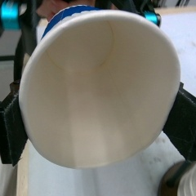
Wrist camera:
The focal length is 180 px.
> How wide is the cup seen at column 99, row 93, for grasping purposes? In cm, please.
Just about 7.4 centimeters.
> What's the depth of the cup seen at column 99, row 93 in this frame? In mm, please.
Looks like 136 millimeters.
